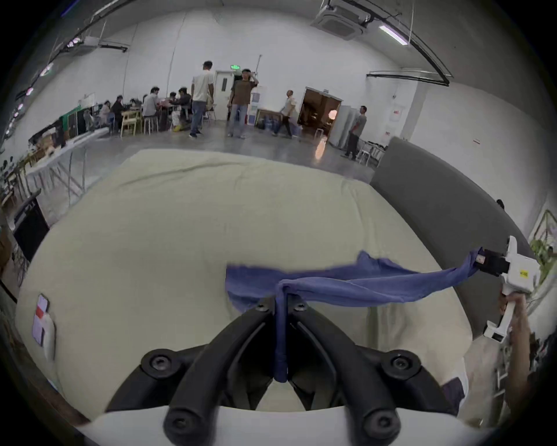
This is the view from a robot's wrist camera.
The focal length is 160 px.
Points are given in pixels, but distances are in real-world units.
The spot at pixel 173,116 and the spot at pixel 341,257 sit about 4.818 m from each other.
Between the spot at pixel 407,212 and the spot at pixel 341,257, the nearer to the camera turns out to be the spot at pixel 341,257.
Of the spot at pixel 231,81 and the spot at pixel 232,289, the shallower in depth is the spot at pixel 232,289.
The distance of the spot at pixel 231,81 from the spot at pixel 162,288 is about 7.081 m.
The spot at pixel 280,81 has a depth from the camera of 4.713 m.
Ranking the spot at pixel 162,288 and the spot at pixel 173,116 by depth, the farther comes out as the spot at pixel 173,116.
